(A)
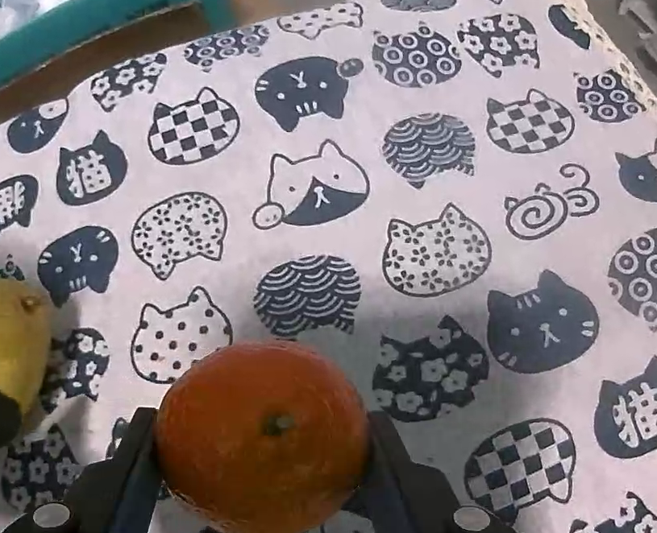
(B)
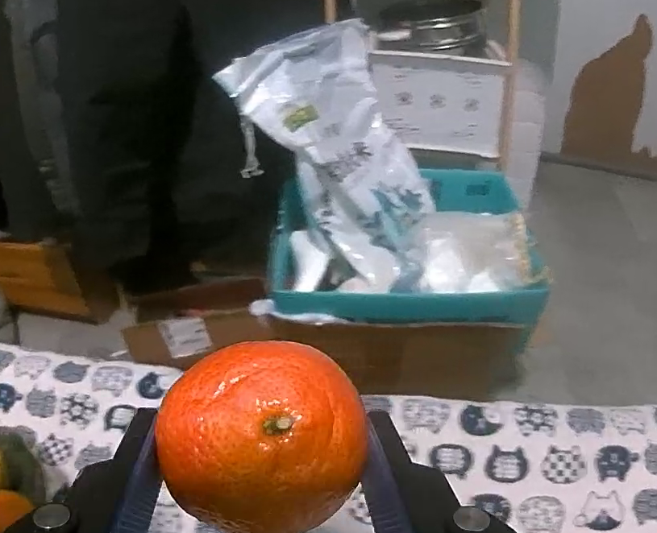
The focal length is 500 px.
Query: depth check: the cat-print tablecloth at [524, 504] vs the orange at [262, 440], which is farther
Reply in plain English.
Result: That would be the cat-print tablecloth.
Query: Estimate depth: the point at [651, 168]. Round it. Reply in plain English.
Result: 152 centimeters.
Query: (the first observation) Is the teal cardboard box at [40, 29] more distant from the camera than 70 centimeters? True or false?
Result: false
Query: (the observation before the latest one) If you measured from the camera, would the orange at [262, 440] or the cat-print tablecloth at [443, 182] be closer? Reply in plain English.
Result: The orange is nearer.
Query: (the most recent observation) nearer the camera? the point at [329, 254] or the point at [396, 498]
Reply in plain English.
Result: The point at [396, 498] is closer to the camera.
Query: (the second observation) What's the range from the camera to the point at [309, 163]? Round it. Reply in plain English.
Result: It's about 60 centimeters away.
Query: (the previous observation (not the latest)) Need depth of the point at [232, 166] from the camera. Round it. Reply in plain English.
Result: Approximately 21 centimeters.
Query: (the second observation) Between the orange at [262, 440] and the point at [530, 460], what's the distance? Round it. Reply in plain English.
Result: Looks like 37 centimeters.
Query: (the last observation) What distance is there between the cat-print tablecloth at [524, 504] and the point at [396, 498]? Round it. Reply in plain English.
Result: About 35 centimeters, straight-line.
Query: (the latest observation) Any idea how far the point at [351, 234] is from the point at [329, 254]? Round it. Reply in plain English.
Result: It's about 5 centimeters.
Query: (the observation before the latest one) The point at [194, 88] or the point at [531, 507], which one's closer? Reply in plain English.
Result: Should be the point at [531, 507].
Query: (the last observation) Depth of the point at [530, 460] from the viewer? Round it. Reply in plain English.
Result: Roughly 38 centimeters.
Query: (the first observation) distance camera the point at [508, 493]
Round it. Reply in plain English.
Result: Maybe 14 centimeters.
